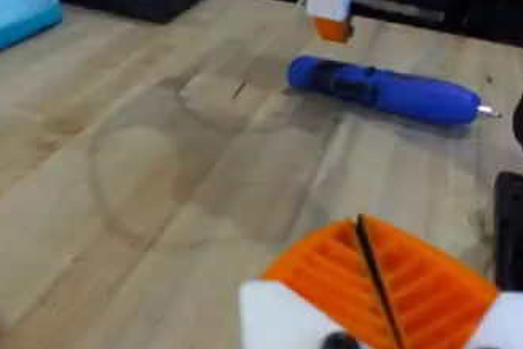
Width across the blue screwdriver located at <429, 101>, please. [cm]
4.1 centimeters

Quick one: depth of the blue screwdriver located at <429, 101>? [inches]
23.4 inches

